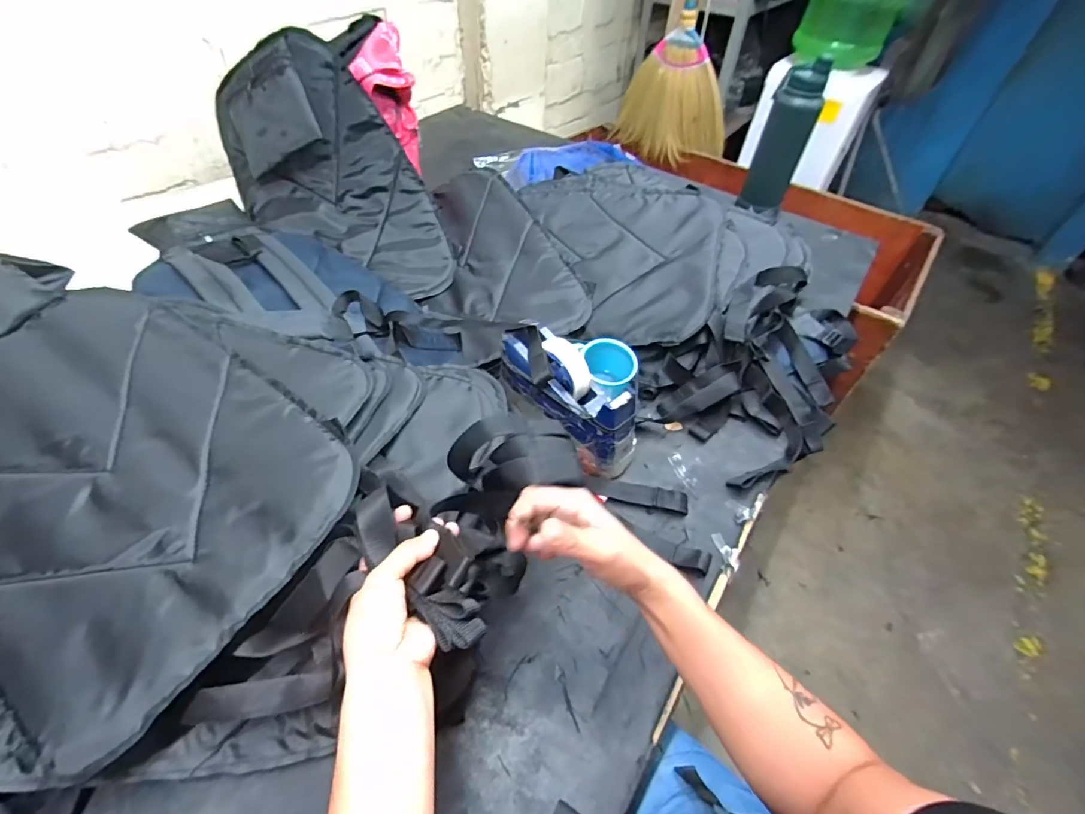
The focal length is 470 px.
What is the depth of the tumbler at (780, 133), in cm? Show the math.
Edges: (818, 57), (767, 209)
True size ≈ 32.4 cm
Size in pixels = √((818 - 767)² + (209 - 57)²) = 160 px
Depth = focal length · true size / size in pixels = 470 · 32.4 / 160 = 95.2 cm
